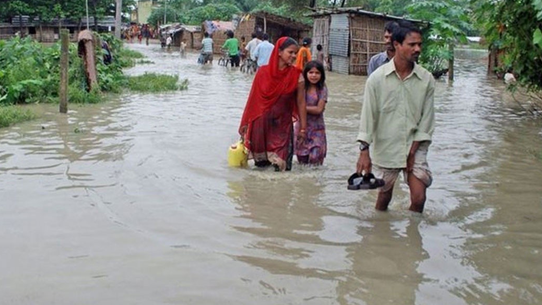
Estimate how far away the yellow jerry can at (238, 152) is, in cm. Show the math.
Edge pixels: (240, 140), (240, 167)
True size ≈ 30.8 cm
Size in the image = 167 - 140 = 27 px
Focal length ≈ 540 px
Depth = focal length · true size / size in the image = 540 · 30.8 / 27 = 616.0 cm
